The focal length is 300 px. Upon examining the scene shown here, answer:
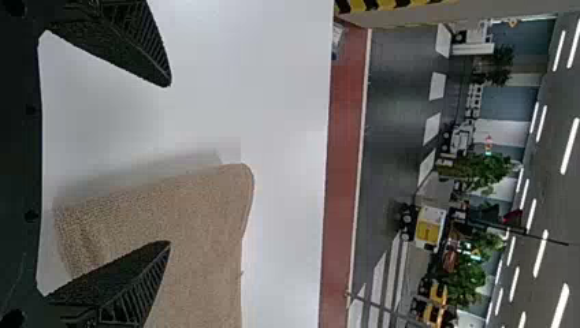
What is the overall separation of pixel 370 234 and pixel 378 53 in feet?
7.46

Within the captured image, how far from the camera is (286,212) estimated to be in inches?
18.79

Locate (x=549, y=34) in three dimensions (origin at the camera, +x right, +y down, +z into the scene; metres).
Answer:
(9.761, -4.831, 11.069)

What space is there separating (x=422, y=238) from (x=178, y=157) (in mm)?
5668

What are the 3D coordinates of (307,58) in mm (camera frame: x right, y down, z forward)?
(26, -160, 453)

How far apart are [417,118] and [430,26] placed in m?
1.57

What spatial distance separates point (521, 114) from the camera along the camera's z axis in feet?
39.45

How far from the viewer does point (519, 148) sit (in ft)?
40.02

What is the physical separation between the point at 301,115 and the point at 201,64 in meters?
0.20

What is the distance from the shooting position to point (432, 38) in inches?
210.84

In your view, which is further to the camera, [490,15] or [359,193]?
[359,193]

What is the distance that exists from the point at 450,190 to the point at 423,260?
6.919 feet

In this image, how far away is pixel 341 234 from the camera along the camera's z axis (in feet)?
10.38

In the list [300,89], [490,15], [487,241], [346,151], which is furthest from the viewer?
[487,241]

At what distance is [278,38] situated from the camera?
390mm

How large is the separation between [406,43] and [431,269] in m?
7.91

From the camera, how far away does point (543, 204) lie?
7463 millimetres

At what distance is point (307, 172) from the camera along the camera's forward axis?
510mm

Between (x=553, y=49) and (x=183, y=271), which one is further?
(x=553, y=49)

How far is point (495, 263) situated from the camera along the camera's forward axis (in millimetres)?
11460

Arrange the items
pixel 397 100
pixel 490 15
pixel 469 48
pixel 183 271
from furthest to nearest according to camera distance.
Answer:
pixel 469 48
pixel 397 100
pixel 490 15
pixel 183 271

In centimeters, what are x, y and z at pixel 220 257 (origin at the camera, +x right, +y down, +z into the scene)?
(-8.5, 11.7, 36.3)
